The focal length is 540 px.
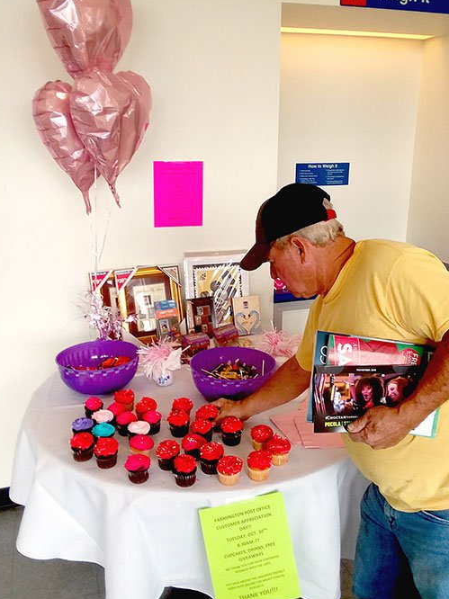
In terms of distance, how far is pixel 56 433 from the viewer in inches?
59.9

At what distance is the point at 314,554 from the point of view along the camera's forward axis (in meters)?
1.33

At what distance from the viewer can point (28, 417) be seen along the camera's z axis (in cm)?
162

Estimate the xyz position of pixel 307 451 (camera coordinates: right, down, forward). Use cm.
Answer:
(22, 41, 143)

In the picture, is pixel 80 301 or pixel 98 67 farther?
pixel 80 301

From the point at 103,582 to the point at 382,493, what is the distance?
1345 mm

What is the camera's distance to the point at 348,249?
1.25 m

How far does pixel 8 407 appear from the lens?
7.97 ft

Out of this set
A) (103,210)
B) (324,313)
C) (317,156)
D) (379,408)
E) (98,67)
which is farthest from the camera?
(317,156)

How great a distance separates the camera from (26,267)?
89.3 inches

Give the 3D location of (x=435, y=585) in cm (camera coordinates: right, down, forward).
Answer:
(49, 67, 125)

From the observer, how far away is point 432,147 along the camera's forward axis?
3114 mm

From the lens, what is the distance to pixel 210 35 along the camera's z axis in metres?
2.23

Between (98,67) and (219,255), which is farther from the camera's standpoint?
(219,255)

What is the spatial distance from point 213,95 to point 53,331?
1238 millimetres

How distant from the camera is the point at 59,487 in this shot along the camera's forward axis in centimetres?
136

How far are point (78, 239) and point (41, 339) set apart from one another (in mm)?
474

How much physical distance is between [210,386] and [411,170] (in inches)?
90.2

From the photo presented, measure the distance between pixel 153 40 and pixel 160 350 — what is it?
1269 millimetres

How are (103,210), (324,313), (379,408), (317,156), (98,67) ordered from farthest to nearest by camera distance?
(317,156) > (103,210) > (98,67) > (324,313) > (379,408)

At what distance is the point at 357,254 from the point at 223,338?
1060 millimetres

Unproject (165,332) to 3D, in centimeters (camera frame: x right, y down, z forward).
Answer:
(-26, 14, 233)

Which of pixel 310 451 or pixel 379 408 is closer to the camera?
pixel 379 408
